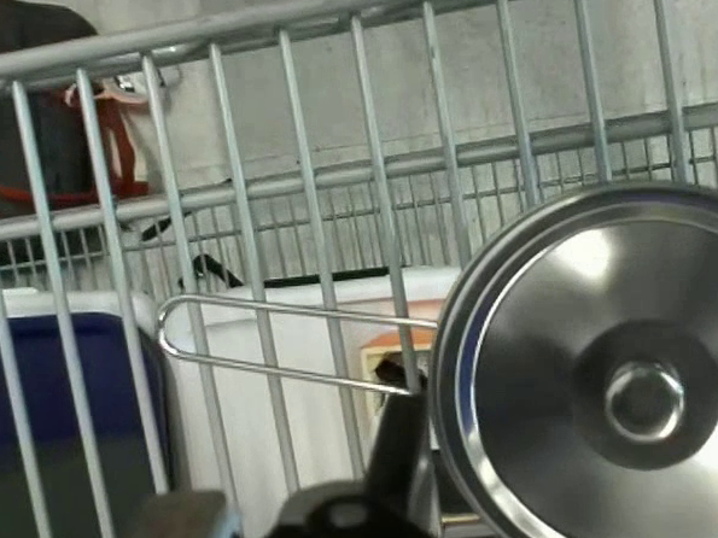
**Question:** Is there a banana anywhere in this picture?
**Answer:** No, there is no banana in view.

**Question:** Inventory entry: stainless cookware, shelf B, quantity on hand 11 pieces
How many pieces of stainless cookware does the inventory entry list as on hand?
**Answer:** The entry lists 11 pieces on hand.

**Question:** Depth reading at the surface at (24, 109)? Answer in a sentence.
**Answer:** That's 27.9 centimetres.

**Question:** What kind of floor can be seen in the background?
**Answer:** A plain grey floor

**Question:** Need depth of the point at (565, 463) from the camera. Tell me briefly.
**Answer:** About 22.0 centimetres from the camera.

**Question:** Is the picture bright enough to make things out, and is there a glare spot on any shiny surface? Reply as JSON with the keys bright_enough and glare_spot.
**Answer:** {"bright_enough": true, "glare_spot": true}

